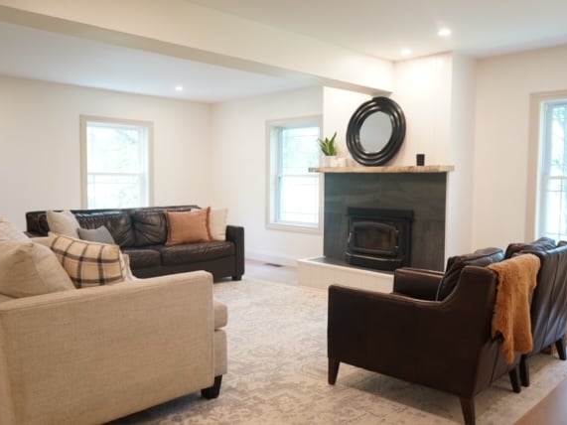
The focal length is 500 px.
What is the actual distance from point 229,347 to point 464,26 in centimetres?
321

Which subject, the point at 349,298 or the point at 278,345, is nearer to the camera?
the point at 349,298

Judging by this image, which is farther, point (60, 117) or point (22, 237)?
point (60, 117)

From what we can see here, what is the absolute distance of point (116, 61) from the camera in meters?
5.33

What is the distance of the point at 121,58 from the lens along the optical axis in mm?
5196

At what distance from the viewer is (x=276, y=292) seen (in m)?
5.43

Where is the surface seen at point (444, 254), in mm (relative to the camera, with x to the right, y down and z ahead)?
(1608, 422, 4968)

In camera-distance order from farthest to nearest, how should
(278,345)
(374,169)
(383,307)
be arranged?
(374,169)
(278,345)
(383,307)

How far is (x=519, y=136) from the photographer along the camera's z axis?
4972mm

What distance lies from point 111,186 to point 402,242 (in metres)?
4.43

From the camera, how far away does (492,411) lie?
2.69m

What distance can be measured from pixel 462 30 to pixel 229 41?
199cm

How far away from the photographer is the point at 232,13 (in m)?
3.87

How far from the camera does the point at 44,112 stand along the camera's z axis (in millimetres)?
6489

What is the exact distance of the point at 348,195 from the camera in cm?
570

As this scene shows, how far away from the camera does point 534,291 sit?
9.08ft

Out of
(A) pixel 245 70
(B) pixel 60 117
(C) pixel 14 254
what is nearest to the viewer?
(C) pixel 14 254

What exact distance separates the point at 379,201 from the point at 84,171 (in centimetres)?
412

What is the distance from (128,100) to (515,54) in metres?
5.20

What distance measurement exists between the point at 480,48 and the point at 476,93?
1.96 feet

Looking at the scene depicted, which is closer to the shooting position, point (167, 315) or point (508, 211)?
point (167, 315)

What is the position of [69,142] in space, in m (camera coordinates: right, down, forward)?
(-2.89, -0.94, 6.74)

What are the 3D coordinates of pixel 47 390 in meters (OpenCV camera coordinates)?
(-1.01, 0.76, 2.13)
